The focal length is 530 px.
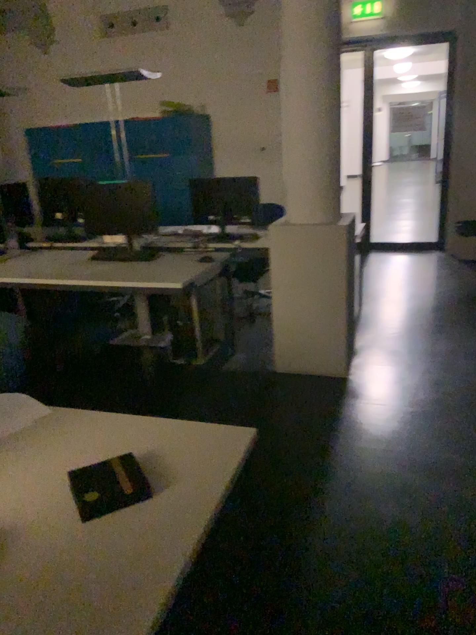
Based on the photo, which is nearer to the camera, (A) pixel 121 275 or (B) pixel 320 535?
(B) pixel 320 535

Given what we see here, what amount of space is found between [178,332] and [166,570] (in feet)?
8.00

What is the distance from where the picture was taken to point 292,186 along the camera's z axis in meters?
3.12

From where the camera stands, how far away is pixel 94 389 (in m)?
3.37

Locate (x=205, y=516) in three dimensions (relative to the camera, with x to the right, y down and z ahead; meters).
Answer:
(-0.06, 0.42, 1.09)

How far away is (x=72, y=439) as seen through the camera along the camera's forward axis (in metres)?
1.40

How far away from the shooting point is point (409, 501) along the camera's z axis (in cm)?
217

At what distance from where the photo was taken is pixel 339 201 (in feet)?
10.6

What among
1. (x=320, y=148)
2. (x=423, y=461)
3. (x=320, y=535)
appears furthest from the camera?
(x=320, y=148)

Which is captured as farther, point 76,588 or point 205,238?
point 205,238

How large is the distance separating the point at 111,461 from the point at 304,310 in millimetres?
2160

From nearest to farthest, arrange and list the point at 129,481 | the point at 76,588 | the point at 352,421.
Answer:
the point at 76,588 < the point at 129,481 < the point at 352,421

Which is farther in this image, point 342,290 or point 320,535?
point 342,290

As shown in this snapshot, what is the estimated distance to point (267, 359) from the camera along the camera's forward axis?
3619mm

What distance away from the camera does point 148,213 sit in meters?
3.55

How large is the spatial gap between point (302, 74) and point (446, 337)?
6.84 feet

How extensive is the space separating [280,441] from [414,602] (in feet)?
3.43

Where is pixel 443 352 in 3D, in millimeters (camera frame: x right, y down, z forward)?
(1394, 281, 3572)

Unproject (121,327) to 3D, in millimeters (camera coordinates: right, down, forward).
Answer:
(-952, 139, 4371)

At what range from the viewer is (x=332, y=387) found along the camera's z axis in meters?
3.21

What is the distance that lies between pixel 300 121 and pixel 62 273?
171cm

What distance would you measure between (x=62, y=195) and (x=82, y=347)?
140 cm

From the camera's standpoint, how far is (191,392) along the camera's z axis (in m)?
3.26
